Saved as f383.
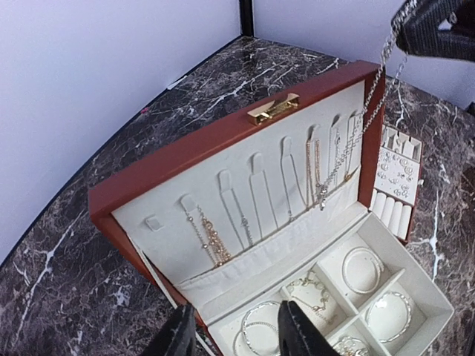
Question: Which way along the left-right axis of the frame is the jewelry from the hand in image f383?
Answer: right

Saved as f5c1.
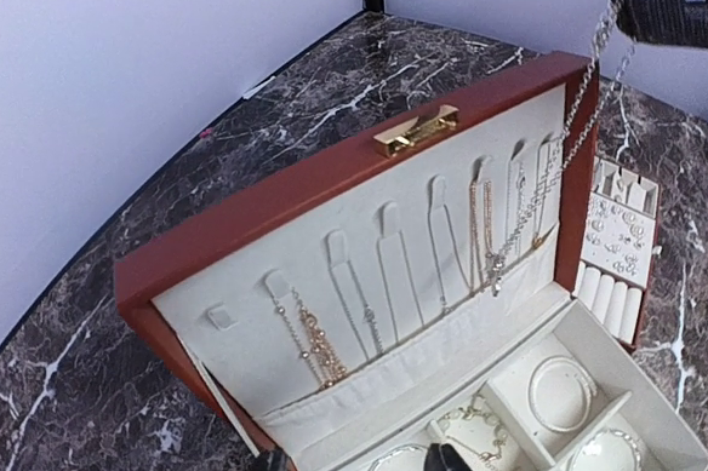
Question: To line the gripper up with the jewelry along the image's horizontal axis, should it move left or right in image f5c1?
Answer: right

